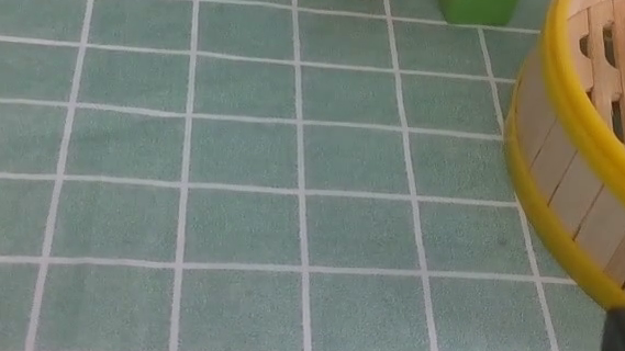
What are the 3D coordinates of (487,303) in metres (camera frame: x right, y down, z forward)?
(0.069, 0.051, 0.392)

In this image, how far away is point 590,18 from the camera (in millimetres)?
476

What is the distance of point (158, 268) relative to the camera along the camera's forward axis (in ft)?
1.251

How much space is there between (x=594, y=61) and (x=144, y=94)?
0.207m

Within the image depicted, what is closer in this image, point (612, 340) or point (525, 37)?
point (612, 340)

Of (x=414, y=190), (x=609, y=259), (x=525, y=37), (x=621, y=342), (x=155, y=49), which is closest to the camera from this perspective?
(x=621, y=342)

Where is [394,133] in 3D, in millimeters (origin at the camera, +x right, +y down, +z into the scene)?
(37, -19, 446)

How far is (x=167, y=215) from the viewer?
0.398m

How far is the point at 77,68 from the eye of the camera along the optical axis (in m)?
0.443

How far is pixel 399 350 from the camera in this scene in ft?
1.221

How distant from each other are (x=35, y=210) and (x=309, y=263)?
0.107 m

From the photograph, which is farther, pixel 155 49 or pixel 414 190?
pixel 155 49

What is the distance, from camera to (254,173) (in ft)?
1.371

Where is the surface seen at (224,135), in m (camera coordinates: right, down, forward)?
(-0.038, -0.017, 0.430)

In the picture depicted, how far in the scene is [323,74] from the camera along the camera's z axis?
0.464m

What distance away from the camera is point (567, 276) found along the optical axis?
406mm

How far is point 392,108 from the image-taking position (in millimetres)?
457

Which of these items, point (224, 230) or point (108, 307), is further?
point (224, 230)

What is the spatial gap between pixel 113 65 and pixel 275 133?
8.0 centimetres

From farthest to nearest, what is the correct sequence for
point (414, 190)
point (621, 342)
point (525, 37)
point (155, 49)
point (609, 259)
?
1. point (525, 37)
2. point (155, 49)
3. point (414, 190)
4. point (609, 259)
5. point (621, 342)

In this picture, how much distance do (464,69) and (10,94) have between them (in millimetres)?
209

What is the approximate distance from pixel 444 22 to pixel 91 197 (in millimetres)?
206

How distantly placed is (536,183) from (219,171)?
0.439 feet
